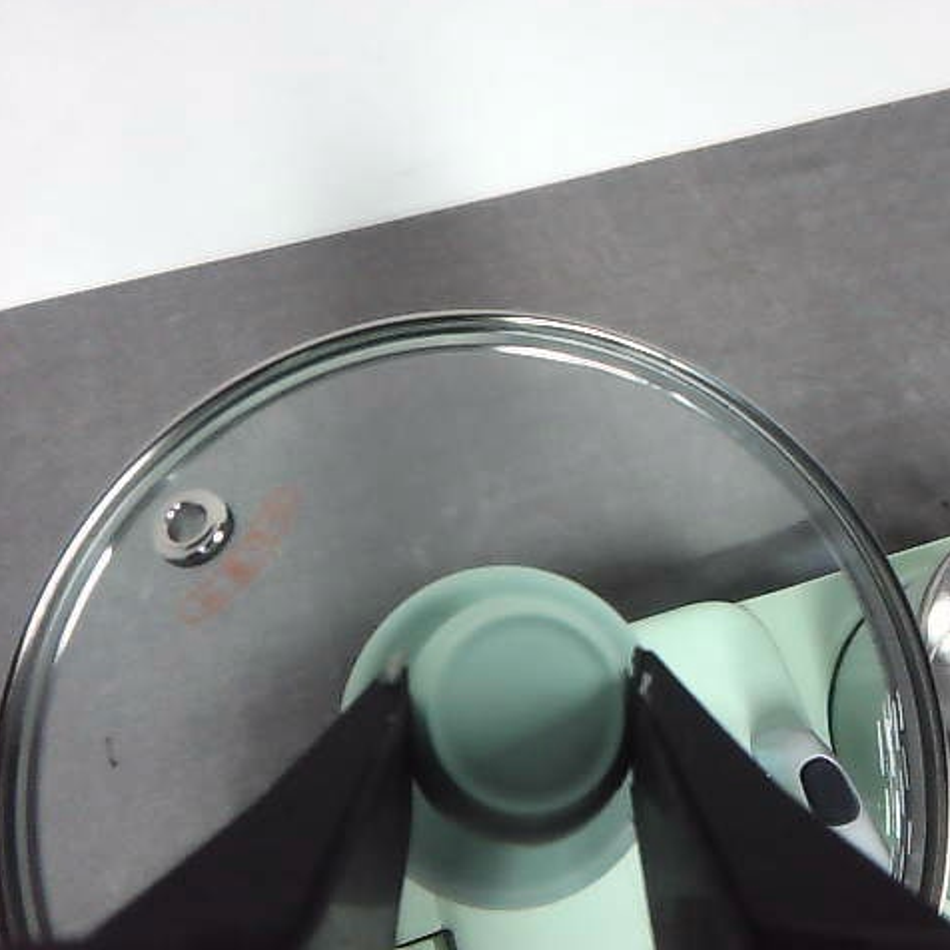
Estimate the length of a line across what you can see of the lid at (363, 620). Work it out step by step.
Actual size: about 14.9 cm
Opposite edges: (24, 635), (902, 598)
Size in pixels = sqrt((902 - 24)^2 + (635 - 598)^2) = 879 px
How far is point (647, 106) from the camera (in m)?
0.578
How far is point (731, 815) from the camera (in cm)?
8.2
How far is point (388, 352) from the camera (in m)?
0.167
